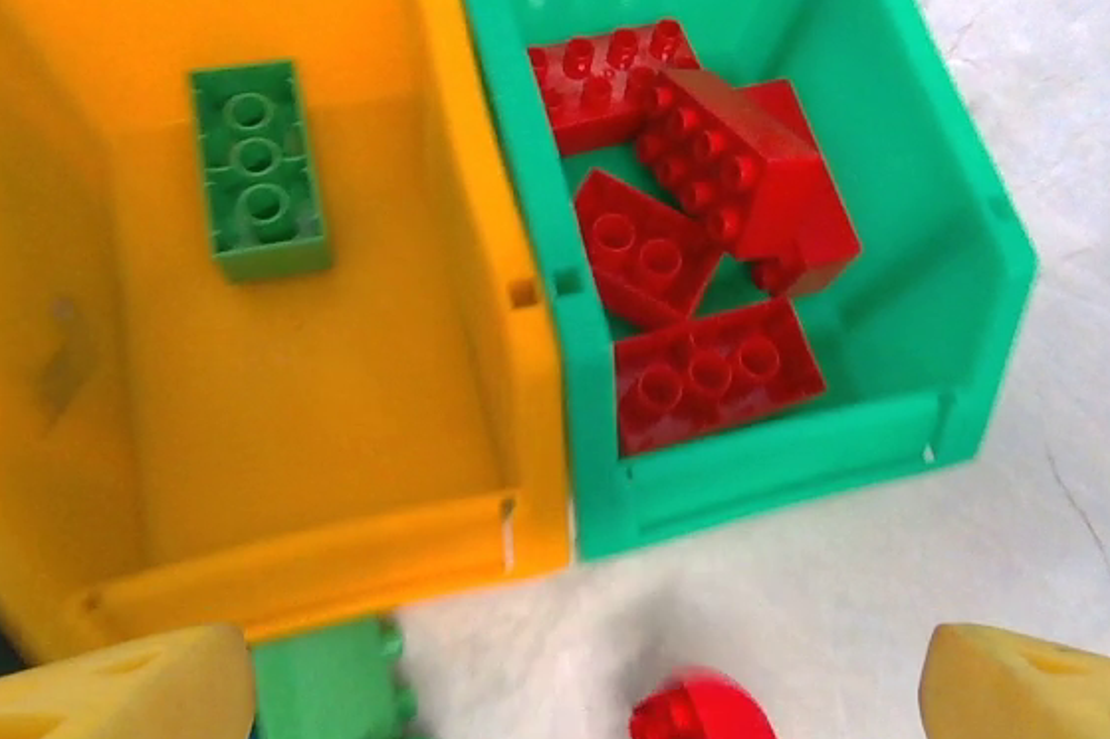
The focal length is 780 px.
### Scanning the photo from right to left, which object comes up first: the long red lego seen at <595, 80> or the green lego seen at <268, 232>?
The long red lego

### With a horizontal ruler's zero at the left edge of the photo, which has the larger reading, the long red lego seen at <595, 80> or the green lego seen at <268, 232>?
The long red lego

